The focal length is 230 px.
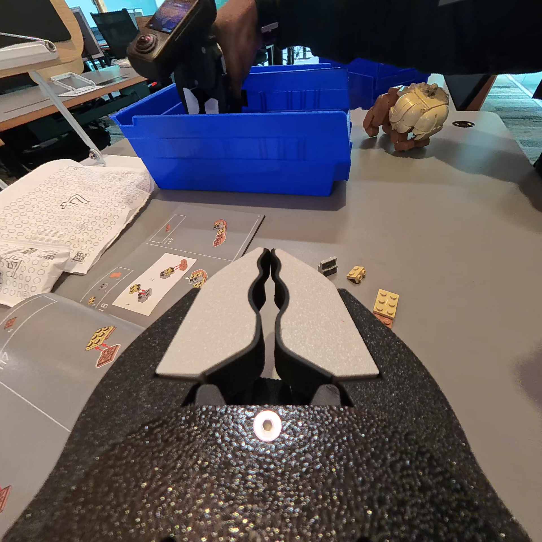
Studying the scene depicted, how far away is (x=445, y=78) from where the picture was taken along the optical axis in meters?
0.878

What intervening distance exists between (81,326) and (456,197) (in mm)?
409

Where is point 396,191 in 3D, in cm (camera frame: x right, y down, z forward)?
(16.8, -10.6, 30.4)

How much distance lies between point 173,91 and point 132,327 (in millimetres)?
402

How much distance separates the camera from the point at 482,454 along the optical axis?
5.08 inches

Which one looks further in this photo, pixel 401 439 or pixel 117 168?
pixel 117 168

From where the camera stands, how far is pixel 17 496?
12.6cm

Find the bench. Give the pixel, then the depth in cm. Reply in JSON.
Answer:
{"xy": [425, 248], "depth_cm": 23.3}

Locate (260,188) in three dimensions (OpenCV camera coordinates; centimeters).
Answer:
(-1.4, -11.6, 31.9)

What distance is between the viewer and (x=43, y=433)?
0.134 meters

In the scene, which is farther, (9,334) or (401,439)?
(9,334)

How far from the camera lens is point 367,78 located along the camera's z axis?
63.1cm

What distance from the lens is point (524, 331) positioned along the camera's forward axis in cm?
17.1

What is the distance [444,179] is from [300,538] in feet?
1.310

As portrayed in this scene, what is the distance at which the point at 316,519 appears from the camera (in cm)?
3.8

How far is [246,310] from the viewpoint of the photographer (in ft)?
0.274

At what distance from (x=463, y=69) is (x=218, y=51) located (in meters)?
0.309
